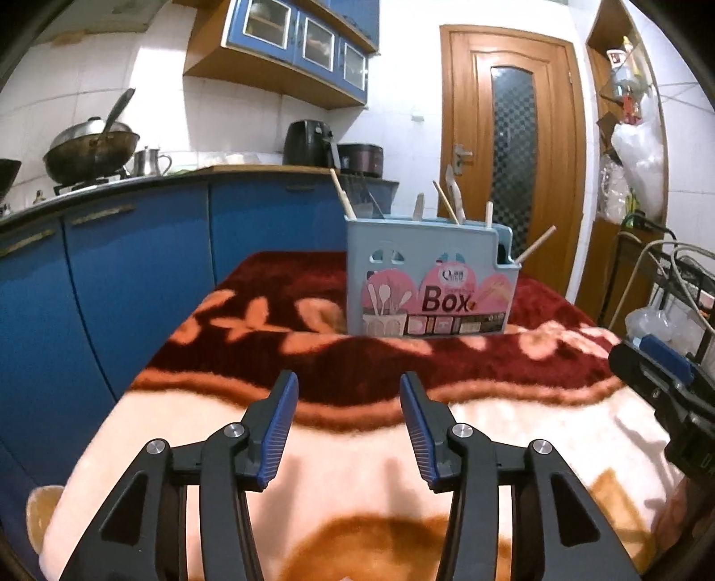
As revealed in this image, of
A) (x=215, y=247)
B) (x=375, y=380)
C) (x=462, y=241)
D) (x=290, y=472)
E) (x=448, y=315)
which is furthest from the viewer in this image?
(x=215, y=247)

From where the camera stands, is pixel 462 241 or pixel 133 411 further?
pixel 462 241

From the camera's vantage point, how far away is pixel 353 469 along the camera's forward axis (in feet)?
0.441

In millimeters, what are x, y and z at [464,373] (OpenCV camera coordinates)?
(94, 56, 211)

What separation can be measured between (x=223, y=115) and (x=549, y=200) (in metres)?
1.727

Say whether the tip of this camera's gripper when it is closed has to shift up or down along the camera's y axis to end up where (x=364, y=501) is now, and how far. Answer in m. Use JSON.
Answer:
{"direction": "down", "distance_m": 0.065}

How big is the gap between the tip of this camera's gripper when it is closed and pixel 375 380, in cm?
8.1

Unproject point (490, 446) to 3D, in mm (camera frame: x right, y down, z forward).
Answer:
(41, 41, 66)

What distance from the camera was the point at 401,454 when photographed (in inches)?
5.70

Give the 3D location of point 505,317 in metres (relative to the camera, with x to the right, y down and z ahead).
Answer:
(0.175, 0.013, 0.280)

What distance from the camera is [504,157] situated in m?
1.202

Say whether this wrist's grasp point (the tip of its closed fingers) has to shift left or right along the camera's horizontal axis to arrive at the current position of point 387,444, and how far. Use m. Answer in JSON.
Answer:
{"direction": "right", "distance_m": 0.022}

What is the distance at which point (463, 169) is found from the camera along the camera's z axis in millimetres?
1342

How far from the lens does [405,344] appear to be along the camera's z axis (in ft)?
0.829

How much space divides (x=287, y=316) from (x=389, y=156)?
1550 mm

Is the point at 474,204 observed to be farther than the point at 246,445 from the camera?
Yes

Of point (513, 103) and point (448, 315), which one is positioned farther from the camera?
point (513, 103)

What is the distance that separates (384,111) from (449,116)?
1.335 ft

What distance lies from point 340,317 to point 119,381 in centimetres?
57.7

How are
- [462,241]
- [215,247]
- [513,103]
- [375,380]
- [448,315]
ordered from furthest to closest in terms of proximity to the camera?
[513,103]
[215,247]
[448,315]
[462,241]
[375,380]

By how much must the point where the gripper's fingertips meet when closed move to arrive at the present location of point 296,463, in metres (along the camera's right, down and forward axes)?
(-0.031, 0.055, 0.006)

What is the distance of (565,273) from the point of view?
1.223m

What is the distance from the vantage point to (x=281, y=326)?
0.305 m

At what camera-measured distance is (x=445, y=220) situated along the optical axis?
0.288 metres

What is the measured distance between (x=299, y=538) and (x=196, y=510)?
56 mm

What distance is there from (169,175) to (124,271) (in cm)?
23.0

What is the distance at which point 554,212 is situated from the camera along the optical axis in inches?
45.56
